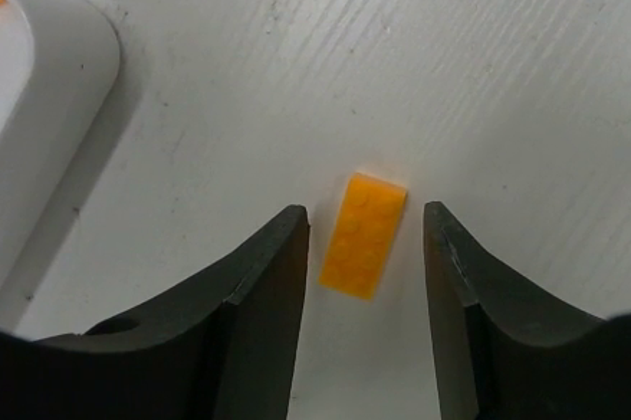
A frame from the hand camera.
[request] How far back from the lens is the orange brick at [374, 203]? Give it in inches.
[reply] It's 6.1 inches away.
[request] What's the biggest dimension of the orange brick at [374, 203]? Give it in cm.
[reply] 3.5 centimeters or so.
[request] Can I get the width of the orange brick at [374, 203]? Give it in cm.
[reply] Somewhere near 1.6 centimeters.
